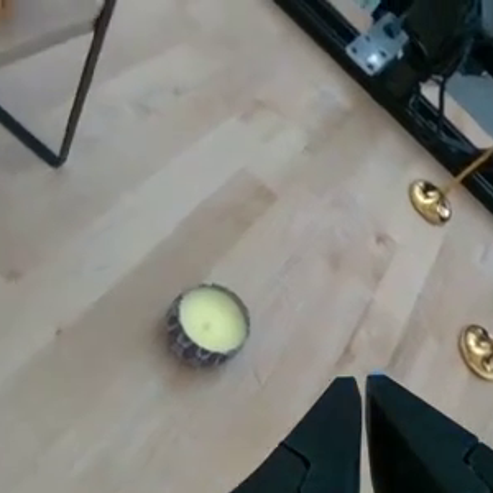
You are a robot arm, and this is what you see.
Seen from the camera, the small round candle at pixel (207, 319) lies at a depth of 40.6 cm.
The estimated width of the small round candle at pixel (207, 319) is 6.2 cm.
